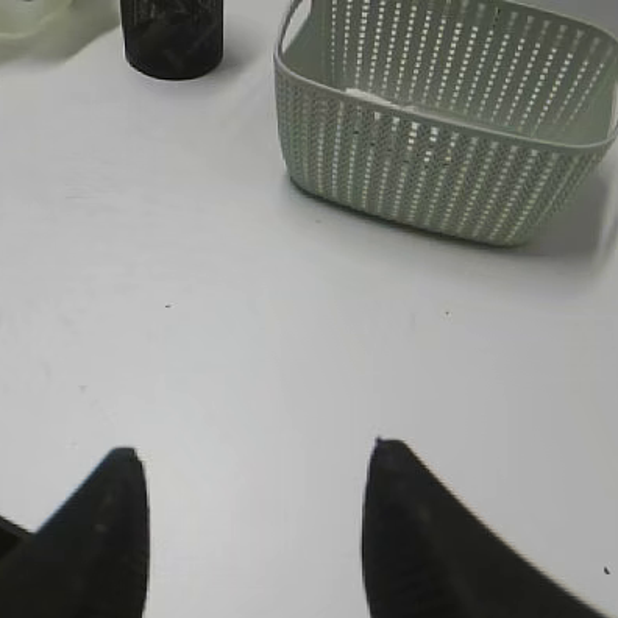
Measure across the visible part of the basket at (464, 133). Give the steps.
Physical span ≈ 19.0 cm
Opposite edges: (274, 67), (606, 150)
Span in the image = √((606 - 274)² + (150 - 67)²) = 342 px
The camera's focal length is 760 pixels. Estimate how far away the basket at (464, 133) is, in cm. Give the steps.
Distance from the camera = focal length · physical span / span in the image = 760 · 19.0 / 342 = 42.2 cm
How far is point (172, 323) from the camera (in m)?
0.438
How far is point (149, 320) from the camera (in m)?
0.439
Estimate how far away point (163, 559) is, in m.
0.352
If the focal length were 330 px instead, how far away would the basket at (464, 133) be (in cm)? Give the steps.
Distance from the camera = focal length · physical span / span in the image = 330 · 19.0 / 342 = 18.3 cm
